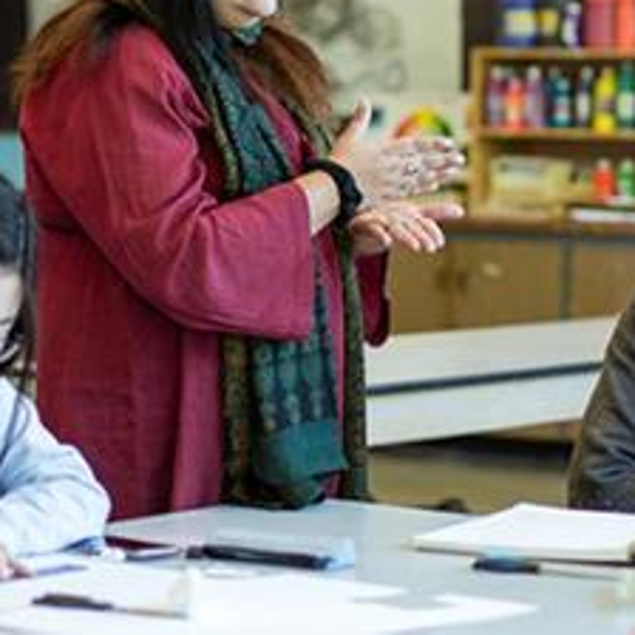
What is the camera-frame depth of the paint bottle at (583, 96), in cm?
872.7
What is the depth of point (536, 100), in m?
8.789
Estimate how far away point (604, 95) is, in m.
8.625
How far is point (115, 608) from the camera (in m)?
2.195
